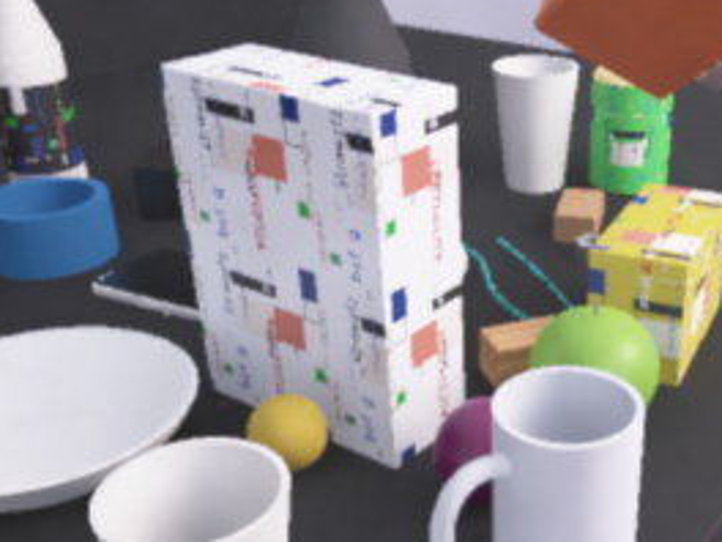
The surface at [269, 275] appears at a camera distance of 58.3 centimetres.
Given the ball at [288, 428] and the bottle at [23, 67], the farther one from the lens is the bottle.
The surface at [190, 182] and the bottle at [23, 67] sit about 35.2 centimetres from each other.
Between the surface at [255, 351] and the surface at [562, 485], the greater distance from the camera belongs to the surface at [255, 351].
